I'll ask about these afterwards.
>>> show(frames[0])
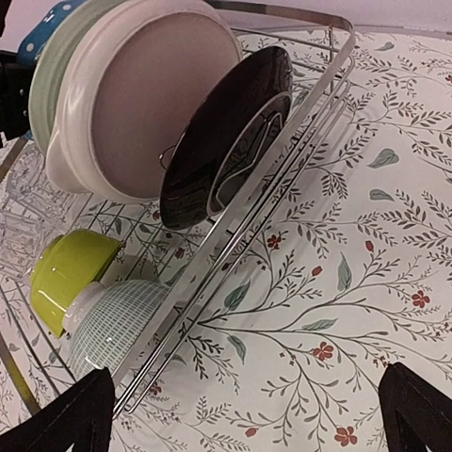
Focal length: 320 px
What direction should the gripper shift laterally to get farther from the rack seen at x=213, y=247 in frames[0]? right
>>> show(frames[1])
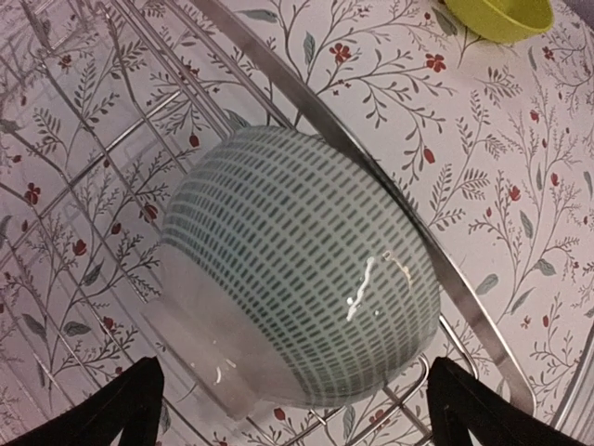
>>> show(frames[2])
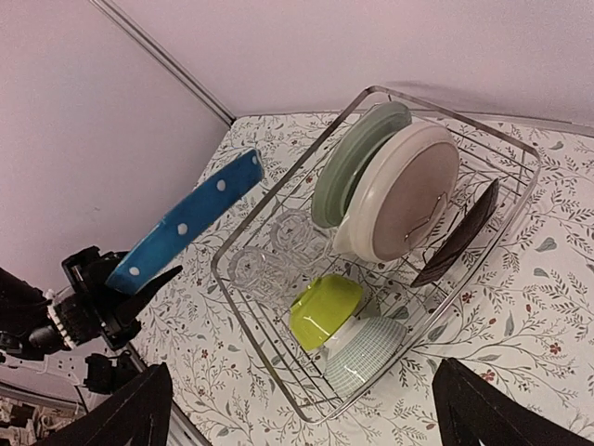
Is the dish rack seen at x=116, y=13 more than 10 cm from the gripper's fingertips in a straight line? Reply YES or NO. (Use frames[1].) YES
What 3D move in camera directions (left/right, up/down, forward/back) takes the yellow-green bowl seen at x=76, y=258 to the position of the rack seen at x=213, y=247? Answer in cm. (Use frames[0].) right by 11.8; up by 1.4; back by 4.7
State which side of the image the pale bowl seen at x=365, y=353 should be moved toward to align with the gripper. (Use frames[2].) left
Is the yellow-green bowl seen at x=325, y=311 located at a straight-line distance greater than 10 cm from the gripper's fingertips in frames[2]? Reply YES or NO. YES
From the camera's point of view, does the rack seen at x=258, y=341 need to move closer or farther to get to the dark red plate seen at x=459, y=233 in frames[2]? closer
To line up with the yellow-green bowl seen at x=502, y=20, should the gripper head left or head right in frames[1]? right
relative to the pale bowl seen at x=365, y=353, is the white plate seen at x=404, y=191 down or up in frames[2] up
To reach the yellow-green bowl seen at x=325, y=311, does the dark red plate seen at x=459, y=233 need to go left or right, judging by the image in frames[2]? left
